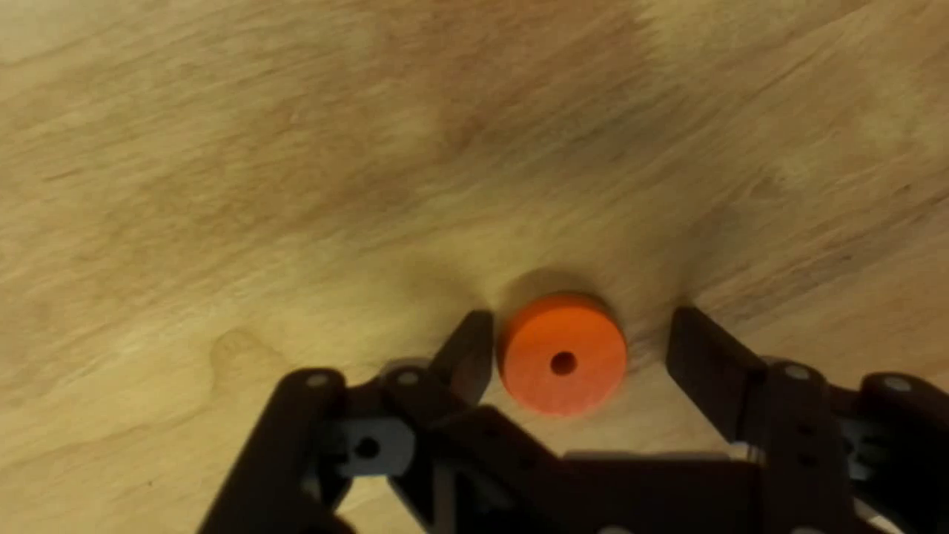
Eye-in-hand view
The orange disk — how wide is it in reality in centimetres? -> about 3.5 cm
